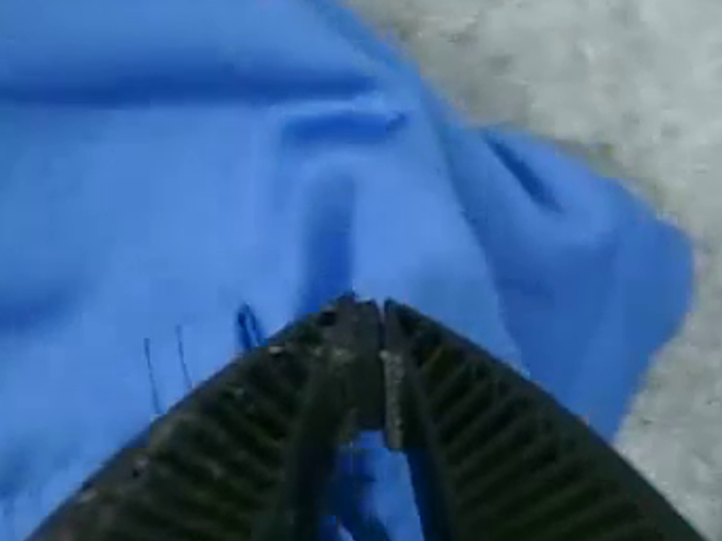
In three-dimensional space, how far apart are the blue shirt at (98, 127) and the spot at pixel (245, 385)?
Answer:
It's about 7.1 cm.
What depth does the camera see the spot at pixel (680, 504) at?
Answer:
Looks like 20.7 cm.
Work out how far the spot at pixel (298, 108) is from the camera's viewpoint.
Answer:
I'd estimate 16.2 cm.
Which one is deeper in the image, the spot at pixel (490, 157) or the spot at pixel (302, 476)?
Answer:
The spot at pixel (490, 157) is the farther one.
